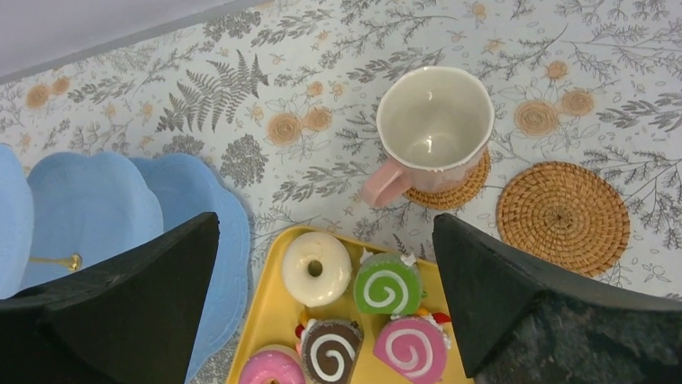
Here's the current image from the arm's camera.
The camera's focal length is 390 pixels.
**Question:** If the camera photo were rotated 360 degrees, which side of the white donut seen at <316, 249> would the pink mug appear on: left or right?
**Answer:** right

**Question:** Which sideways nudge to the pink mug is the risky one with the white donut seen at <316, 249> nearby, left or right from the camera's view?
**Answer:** left

